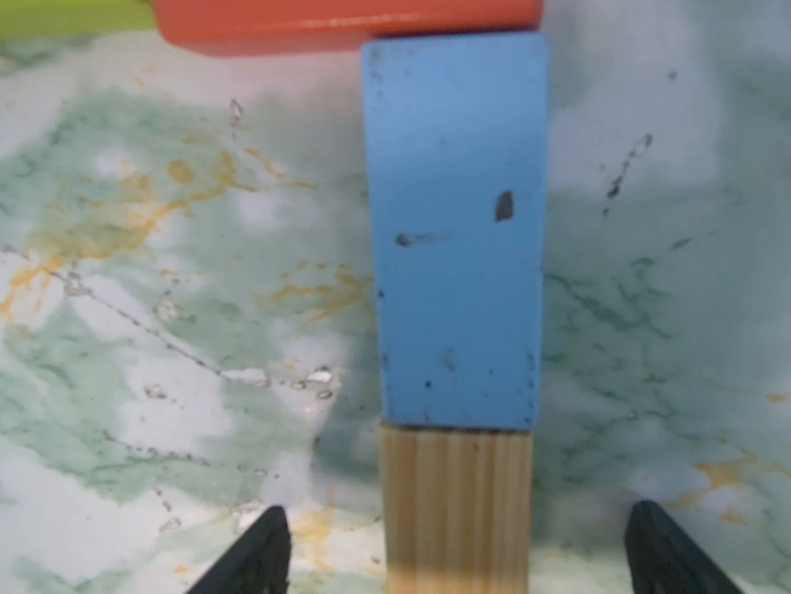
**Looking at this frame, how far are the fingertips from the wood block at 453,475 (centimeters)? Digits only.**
2.0

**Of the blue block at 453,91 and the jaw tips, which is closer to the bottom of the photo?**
the jaw tips

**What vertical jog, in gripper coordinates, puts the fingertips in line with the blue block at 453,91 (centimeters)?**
up 8.2

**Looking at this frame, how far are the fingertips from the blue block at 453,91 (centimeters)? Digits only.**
8.2

